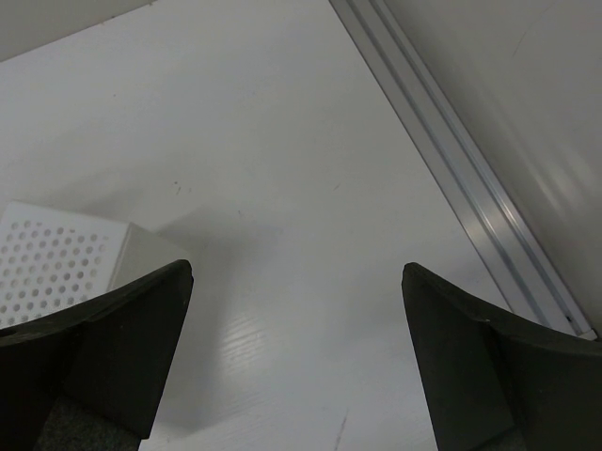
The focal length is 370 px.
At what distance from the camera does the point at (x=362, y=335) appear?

Approx. 408 mm

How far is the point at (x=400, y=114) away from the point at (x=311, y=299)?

Approx. 261 mm

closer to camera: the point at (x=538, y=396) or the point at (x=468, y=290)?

The point at (x=538, y=396)

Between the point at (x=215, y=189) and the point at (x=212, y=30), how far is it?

Approx. 241 mm

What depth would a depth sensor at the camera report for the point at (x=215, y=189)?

Approx. 460 mm

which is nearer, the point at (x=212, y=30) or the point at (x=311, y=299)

The point at (x=311, y=299)

